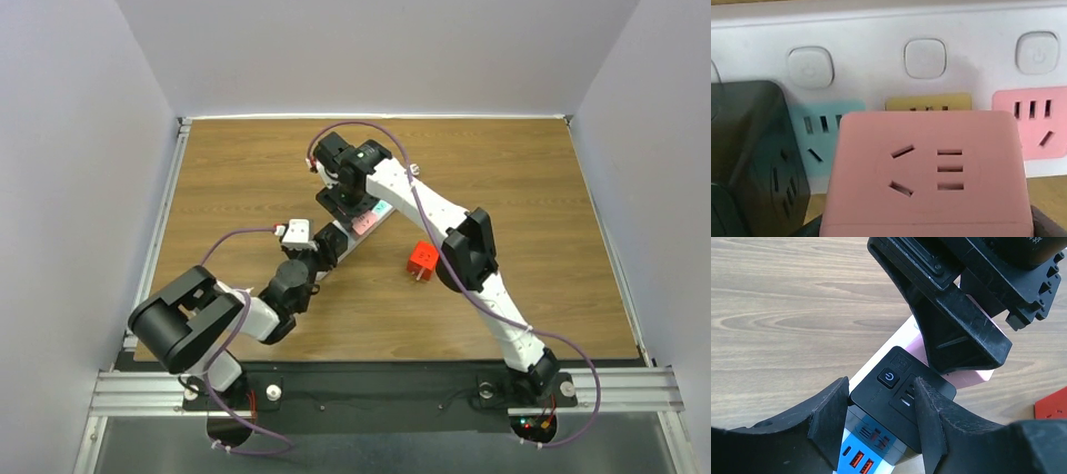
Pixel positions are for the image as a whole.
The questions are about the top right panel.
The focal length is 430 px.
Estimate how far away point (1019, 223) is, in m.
0.117
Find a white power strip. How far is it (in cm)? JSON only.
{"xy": [976, 21], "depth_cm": 15.2}
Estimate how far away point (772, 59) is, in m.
0.158
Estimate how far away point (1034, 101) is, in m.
0.170
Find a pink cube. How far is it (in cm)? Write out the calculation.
Position in the image: (927, 211)
Endpoints: (820, 227), (1033, 227)
Span in the image = 1033 − 820 = 213 px
Real span ≈ 5.8 cm
Distance from the camera = focal length × real span / span in the image = 430 × 5.8 / 213 = 11.7 cm
